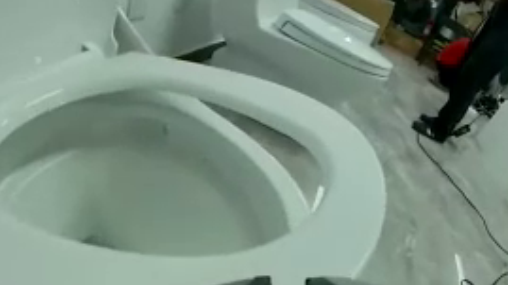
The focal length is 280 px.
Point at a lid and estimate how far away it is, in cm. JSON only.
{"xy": [304, 27], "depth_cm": 92.0}
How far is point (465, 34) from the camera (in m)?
3.53
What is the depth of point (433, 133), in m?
1.81
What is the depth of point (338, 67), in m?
0.93
